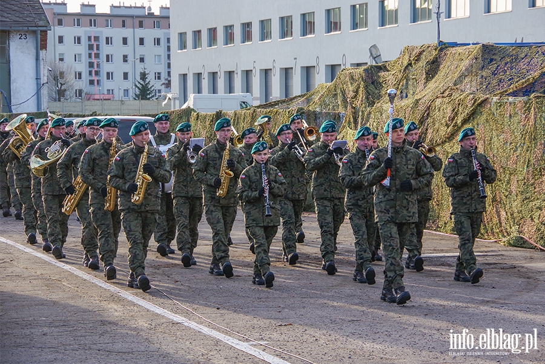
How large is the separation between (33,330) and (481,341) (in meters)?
4.22

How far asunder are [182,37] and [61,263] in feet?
182

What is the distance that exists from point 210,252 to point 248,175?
324cm

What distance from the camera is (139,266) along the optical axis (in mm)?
9922

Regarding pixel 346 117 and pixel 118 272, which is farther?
pixel 346 117

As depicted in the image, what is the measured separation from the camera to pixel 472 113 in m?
14.3

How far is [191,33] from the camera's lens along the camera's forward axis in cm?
6400

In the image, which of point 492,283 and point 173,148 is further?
point 173,148

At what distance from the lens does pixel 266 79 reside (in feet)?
183

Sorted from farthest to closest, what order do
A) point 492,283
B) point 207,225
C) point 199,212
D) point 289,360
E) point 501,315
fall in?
point 207,225
point 199,212
point 492,283
point 501,315
point 289,360

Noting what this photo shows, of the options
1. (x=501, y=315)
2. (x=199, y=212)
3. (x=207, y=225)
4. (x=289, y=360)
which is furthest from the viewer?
(x=207, y=225)

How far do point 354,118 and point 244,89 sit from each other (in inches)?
1592

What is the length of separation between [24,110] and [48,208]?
32200mm

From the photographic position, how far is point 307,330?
7.88 m

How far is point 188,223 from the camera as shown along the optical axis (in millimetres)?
12117

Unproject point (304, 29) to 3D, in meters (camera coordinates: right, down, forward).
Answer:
(2.00, -9.59, 51.41)

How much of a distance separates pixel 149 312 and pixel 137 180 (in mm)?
1982

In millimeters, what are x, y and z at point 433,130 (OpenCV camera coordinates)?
(3000, -955, 15227)

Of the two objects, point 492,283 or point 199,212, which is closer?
point 492,283

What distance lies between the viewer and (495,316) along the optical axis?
8.37 m

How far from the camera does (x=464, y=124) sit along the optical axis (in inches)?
571

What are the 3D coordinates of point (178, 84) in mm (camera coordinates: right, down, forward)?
(-7689, -8037, 67062)

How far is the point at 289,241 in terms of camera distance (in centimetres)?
1177
